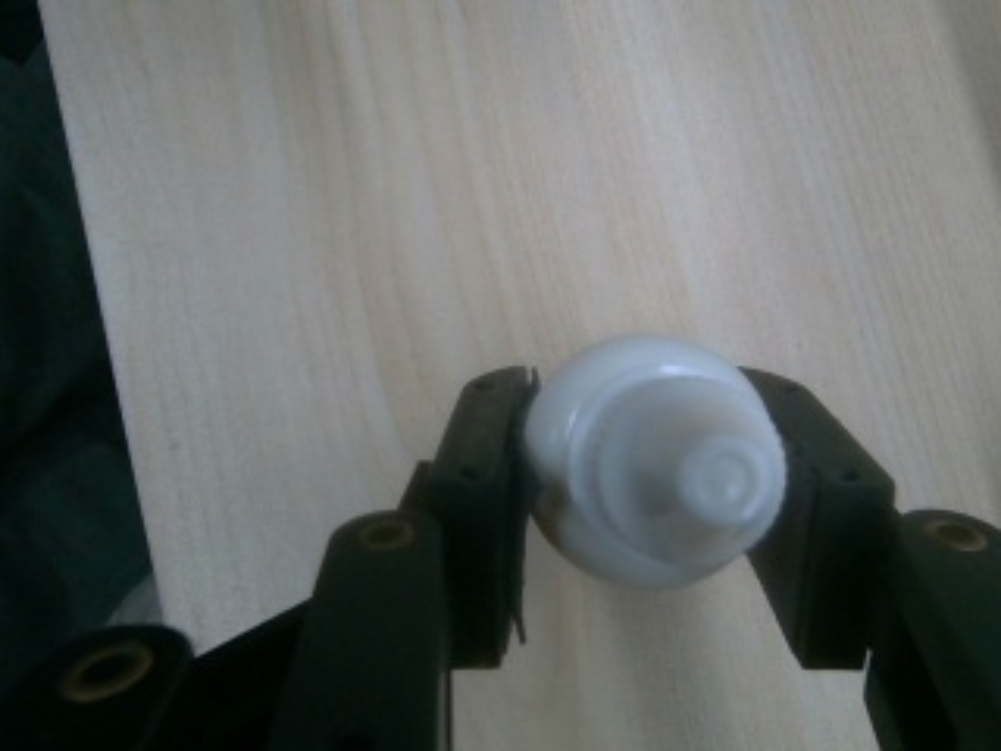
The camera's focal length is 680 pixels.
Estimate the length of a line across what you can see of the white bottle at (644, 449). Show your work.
True size ≈ 3.0 cm
Edge pixels: (594, 349), (706, 573)
Size in pixels = √((706 - 594)² + (573 - 349)²) = 250 px
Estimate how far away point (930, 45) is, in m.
0.138
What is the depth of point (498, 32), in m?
0.136
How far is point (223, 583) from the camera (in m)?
0.126
